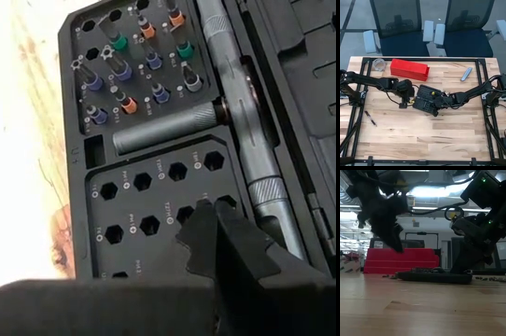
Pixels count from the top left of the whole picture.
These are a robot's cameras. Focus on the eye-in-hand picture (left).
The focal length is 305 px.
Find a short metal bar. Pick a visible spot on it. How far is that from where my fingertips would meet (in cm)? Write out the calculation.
Where the fingertips would meet: pixel (219, 221), depth ≈ 10.9 cm
Short metal bar: pixel (165, 127), depth ≈ 11.6 cm
Forward = object depth - fingertip depth = 11.6 - 10.9 = 0.7 cm
Right of the fingertips ≈ -2.0 cm
Down from the fingertips ≈ -3.4 cm
Total distance = sqrt(forward^2 + right^2 + down^2) = sqrt(0.7^2 + (-2.0)^2 + (-3.4)^2) = 4.0 cm
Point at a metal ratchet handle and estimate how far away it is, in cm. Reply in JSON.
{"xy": [250, 121], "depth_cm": 11.0}
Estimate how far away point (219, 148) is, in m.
0.111
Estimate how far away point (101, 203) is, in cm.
11.7
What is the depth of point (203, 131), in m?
0.114
